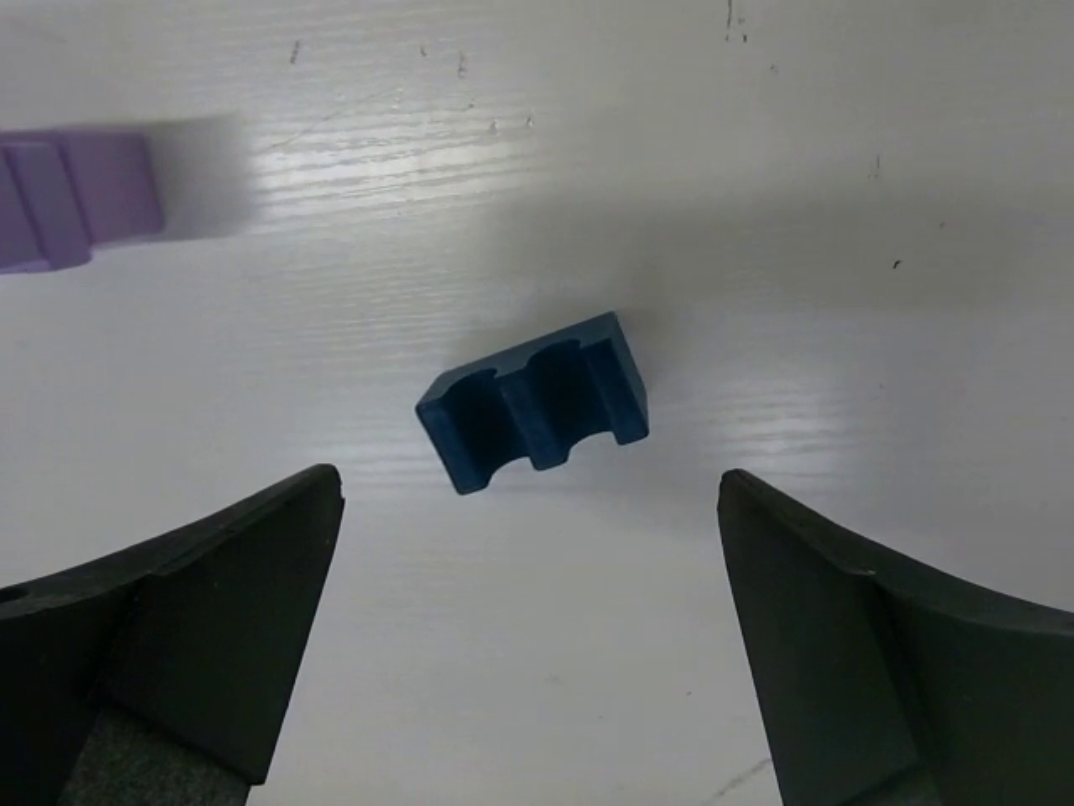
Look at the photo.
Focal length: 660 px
Query: If the image is cropped to the columns between its left edge and the purple block located at column 36, row 163's center, is the dark blue block located at column 564, row 387's center inside the crop?
Result: no
Query: If the purple block located at column 36, row 163 and the dark blue block located at column 564, row 387 were packed in a box in reverse order from how the photo shows them, which side would the purple block located at column 36, row 163 be on, left or right?
Result: right
